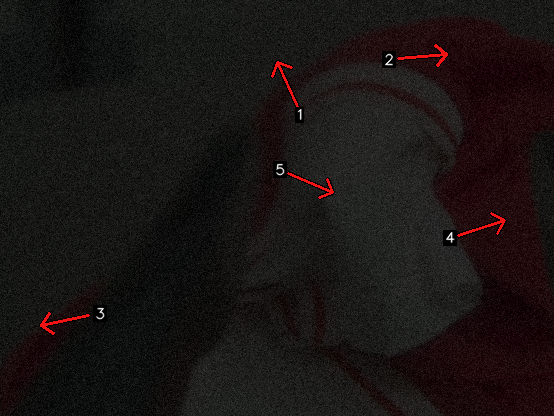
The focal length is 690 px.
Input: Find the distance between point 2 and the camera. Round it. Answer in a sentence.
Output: The depth of point 2 is 8 inches.
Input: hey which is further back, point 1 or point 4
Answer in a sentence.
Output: Looking at point 1 and point 4, the one further back is point 1.
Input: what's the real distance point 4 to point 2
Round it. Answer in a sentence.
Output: The distance of point 4 from point 2 is about 2 inches.
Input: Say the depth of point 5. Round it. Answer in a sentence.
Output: From where the picture was taken, point 5 is about 7 inches away.
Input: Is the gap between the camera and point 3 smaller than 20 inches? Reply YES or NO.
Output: YES
